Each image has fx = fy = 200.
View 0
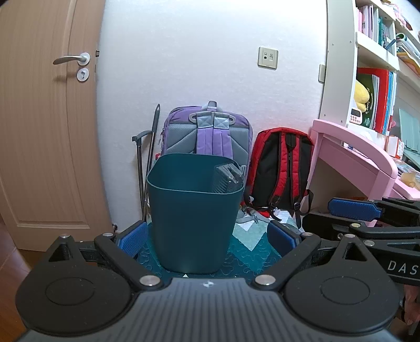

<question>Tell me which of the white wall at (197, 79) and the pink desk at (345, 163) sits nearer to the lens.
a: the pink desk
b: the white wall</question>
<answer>a: the pink desk</answer>
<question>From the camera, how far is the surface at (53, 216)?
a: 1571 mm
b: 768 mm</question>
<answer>b: 768 mm</answer>
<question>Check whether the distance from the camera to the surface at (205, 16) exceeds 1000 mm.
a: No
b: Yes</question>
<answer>a: No</answer>
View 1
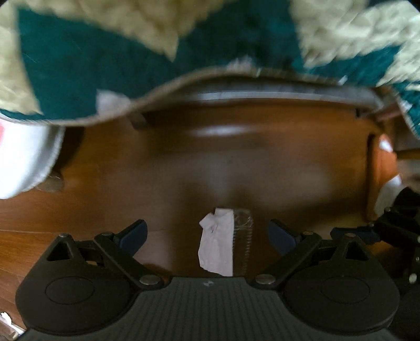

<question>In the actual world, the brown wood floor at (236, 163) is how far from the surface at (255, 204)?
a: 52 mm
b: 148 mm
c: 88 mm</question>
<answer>c: 88 mm</answer>
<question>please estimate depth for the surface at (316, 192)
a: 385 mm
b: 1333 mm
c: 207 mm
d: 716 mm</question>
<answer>a: 385 mm</answer>
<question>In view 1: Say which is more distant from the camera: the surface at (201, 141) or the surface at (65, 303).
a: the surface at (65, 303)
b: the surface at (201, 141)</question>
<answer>b: the surface at (201, 141)</answer>
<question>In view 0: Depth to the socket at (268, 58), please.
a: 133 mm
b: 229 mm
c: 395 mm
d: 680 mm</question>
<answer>d: 680 mm</answer>
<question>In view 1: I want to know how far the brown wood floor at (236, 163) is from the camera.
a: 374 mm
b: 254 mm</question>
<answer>a: 374 mm</answer>
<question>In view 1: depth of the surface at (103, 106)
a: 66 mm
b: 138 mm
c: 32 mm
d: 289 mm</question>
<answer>b: 138 mm</answer>
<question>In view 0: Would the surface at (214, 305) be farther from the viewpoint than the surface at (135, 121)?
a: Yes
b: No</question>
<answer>b: No</answer>
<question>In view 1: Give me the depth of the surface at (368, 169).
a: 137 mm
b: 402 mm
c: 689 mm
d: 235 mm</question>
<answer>b: 402 mm</answer>
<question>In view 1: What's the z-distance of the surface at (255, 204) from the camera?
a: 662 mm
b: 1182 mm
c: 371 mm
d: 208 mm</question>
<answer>c: 371 mm</answer>
